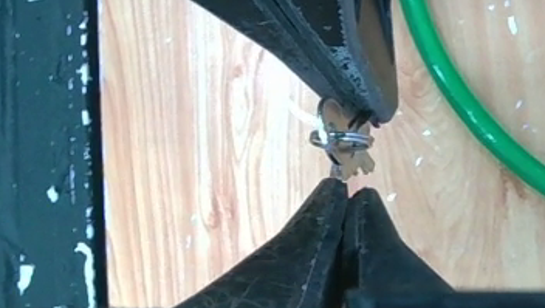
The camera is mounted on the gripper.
What's the camera depth reading for the spot at <389, 73>? Tell me briefly.
158 millimeters, roughly.
At what distance from the camera does the spot at <296, 79> appear? Tell me briefly.
330 millimeters, roughly.
Along the viewing direction, how far away is the spot at <459, 82>? Tell me briefly.
Around 299 millimeters.
What's the range from the camera to the spot at <90, 299>? Tell me briefly.
About 355 millimeters from the camera.
More than 700 millimeters between the camera and the spot at <325, 167>? True or false?
false
camera to the spot at <400, 54> distance pls
Tell me briefly.
The camera is 317 millimeters from the spot at <400, 54>.
